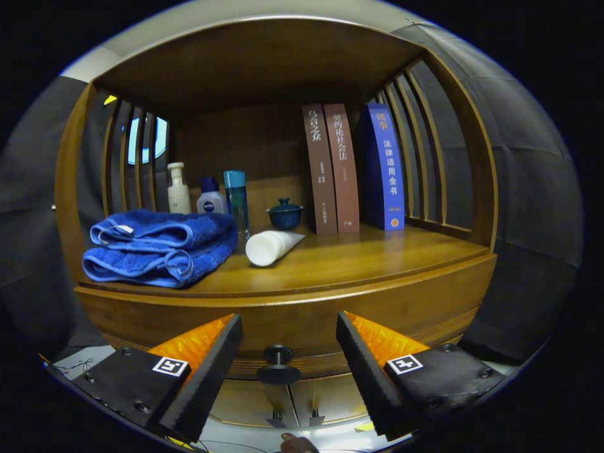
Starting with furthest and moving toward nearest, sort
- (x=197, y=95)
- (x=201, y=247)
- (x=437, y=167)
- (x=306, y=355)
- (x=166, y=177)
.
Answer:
(x=166, y=177) > (x=197, y=95) > (x=437, y=167) > (x=201, y=247) > (x=306, y=355)

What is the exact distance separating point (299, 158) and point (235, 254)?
0.328 m

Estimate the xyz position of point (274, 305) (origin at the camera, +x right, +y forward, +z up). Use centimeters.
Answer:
(-2.0, 14.1, -6.7)

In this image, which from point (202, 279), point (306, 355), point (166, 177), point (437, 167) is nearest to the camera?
point (306, 355)

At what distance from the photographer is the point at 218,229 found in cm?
23.9

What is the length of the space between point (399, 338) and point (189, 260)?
17.2 centimetres

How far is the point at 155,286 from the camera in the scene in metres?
0.154

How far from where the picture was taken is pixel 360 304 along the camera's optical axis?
0.481 feet

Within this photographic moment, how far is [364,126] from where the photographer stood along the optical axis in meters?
0.345

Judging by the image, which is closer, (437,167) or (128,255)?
(128,255)

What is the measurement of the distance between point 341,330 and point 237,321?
2.83 inches

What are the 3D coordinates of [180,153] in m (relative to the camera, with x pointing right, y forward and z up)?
(-0.313, 0.440, 0.224)

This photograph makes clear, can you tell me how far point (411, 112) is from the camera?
0.289 metres

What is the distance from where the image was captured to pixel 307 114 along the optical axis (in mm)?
313

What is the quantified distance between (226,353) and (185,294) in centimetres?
8.4

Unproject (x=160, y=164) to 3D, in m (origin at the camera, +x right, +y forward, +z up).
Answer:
(-0.340, 0.393, 0.179)

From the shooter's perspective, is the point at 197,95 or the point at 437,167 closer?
the point at 437,167

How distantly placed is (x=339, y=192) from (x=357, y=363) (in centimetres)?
30.2

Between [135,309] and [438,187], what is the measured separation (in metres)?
0.433

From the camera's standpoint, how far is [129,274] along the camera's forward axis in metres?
0.146

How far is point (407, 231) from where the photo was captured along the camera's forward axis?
31.4 cm

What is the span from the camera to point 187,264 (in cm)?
15.9
